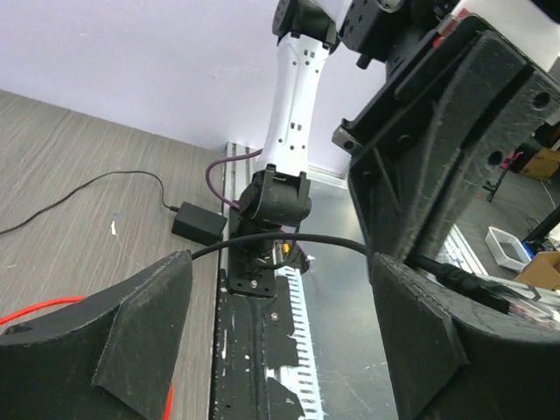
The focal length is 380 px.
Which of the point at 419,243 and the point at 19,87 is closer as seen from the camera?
the point at 419,243

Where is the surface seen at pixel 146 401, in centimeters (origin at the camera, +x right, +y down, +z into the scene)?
(-3.6, 5.2, 10.2)

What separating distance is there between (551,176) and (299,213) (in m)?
5.510

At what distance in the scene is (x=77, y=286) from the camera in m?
0.445

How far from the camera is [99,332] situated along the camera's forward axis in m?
0.077

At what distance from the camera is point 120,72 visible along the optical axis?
2.314 feet

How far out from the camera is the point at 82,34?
0.661 m

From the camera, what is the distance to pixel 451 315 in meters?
0.080

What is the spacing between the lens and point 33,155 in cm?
58.3

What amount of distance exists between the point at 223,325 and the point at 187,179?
0.303 metres

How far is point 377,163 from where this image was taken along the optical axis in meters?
0.209

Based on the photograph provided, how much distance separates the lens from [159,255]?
526mm

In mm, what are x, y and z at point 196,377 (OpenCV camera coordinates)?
(-92, 185, 415)

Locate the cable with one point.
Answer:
(283, 236)

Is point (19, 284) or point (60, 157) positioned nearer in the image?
point (19, 284)

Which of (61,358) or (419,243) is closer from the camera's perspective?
(61,358)

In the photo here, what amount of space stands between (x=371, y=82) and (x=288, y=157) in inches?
14.05

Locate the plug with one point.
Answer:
[525, 304]

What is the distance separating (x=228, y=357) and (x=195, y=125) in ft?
1.632
